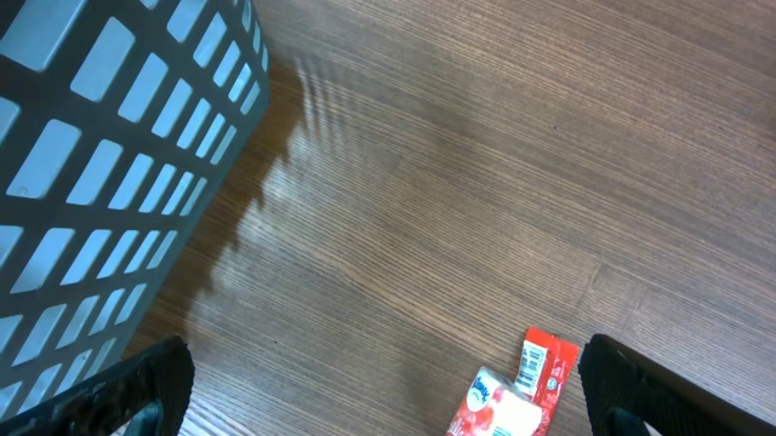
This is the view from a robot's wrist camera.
Q1. Does the hand have to go higher or lower in its camera image to point at the red stick packet?
A1. down

Q2. would 8.8 cm of forward travel leave the gripper short of the red stick packet
A2. yes

Q3. Looking at the image, how far left or right of the fingertips is the red stick packet?
A3. 11.0 cm right

